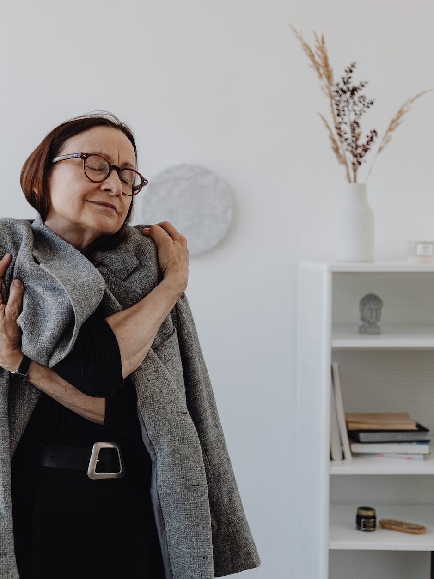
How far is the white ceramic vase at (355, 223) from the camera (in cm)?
223.0
